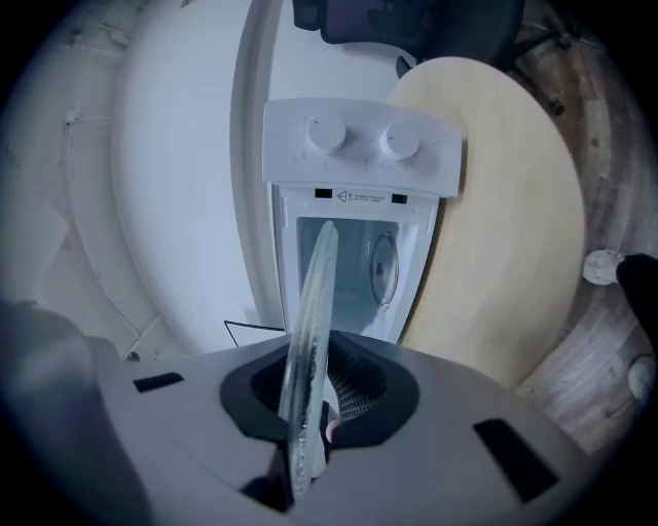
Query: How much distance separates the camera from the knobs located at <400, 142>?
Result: 12.5 centimeters.
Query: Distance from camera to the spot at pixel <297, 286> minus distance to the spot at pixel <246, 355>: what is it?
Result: Roughly 17.6 centimeters.
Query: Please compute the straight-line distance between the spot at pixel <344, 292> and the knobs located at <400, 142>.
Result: Around 47.2 centimeters.
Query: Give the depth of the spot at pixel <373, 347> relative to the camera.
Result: I'd estimate 8.0 centimeters.
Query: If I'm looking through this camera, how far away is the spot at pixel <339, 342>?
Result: The spot at pixel <339, 342> sits about 8.8 centimeters away.
